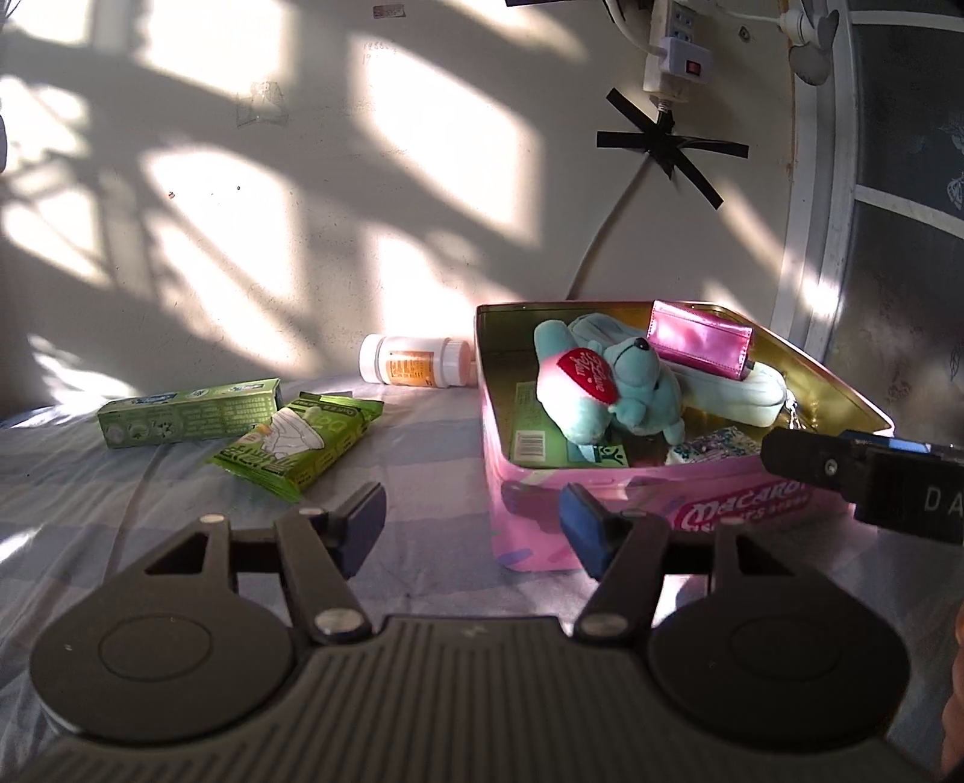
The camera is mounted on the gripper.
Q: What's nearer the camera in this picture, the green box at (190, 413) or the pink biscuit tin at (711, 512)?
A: the pink biscuit tin
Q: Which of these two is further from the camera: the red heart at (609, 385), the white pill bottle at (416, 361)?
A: the white pill bottle
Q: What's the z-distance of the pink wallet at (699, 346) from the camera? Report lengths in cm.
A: approx. 36.5cm
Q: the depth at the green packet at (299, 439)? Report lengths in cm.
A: approx. 31.9cm
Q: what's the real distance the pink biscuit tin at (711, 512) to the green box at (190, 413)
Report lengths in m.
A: approx. 0.414m
